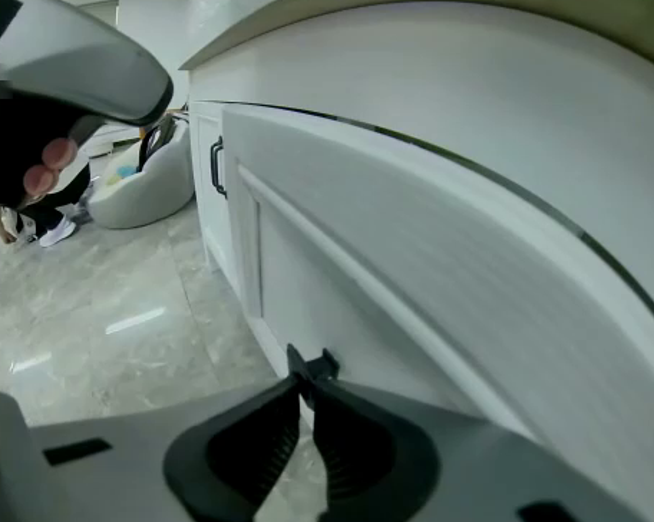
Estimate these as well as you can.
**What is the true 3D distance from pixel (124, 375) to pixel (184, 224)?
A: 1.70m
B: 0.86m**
B

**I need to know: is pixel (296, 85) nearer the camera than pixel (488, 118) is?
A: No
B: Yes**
A

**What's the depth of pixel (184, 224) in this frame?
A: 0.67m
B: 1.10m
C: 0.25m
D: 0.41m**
B

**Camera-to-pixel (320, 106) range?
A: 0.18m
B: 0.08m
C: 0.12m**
A

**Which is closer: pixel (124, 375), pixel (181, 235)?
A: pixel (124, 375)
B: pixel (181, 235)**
A

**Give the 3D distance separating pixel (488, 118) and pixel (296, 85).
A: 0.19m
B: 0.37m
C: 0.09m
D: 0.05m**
A

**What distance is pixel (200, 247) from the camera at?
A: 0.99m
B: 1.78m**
A

